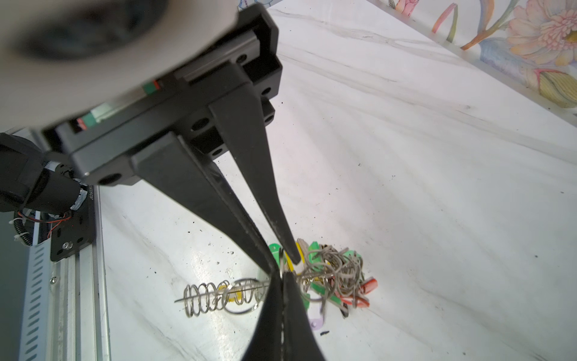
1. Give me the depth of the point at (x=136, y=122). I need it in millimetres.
74 mm
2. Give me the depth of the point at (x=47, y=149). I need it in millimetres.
72 mm
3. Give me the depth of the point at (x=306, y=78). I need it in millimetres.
416 mm
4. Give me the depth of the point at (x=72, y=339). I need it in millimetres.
278 mm
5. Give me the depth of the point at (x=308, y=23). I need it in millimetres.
492 mm
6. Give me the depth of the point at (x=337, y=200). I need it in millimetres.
299 mm
